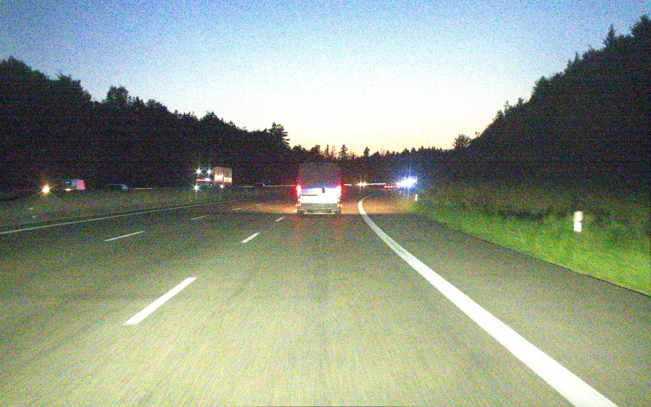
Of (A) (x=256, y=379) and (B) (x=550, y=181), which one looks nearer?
(A) (x=256, y=379)

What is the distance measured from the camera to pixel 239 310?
14.1 meters

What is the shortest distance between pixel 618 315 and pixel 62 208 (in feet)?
112

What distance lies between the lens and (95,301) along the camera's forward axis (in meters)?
14.9

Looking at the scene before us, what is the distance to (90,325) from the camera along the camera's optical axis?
12443mm

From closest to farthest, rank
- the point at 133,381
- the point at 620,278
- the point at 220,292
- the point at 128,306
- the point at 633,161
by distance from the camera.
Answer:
1. the point at 133,381
2. the point at 128,306
3. the point at 220,292
4. the point at 620,278
5. the point at 633,161

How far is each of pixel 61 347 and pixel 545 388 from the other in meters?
4.55

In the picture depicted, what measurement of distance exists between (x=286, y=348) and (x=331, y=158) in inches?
1588

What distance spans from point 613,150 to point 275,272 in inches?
1329

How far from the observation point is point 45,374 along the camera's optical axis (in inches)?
364

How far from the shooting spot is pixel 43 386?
8725 millimetres

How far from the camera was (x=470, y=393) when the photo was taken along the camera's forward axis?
28.3 feet

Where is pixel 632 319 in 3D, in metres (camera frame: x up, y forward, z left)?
(-1.39, 13.55, -3.61)

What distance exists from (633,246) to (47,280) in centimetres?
979

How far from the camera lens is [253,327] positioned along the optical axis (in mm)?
12370

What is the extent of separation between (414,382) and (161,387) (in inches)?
77.3

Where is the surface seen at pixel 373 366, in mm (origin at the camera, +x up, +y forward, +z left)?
(-1405, 9840, -426)

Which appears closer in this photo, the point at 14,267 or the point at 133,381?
the point at 133,381

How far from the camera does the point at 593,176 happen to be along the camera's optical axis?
140 ft

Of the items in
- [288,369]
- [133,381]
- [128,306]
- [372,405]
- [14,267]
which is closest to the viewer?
[372,405]

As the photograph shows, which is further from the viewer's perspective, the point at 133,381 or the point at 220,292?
the point at 220,292

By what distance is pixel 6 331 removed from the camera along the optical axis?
12.0 meters

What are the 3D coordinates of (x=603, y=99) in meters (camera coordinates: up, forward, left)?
(5.98, 69.80, -16.83)
